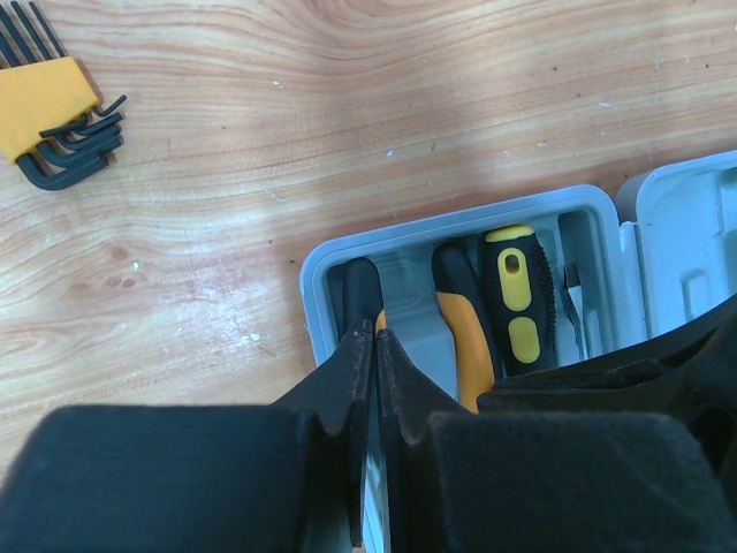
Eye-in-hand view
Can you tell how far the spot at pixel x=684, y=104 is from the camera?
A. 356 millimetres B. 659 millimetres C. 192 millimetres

C.

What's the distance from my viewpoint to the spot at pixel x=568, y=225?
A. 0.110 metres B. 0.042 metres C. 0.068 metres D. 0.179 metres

D.

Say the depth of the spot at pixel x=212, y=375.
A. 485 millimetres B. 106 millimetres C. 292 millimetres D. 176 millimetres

D.

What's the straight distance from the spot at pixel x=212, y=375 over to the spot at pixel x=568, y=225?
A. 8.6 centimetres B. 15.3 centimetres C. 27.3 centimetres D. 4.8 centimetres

B.

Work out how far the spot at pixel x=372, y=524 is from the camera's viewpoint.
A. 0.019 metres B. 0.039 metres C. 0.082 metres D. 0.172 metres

D.

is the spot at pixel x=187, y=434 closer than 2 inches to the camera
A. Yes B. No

A.

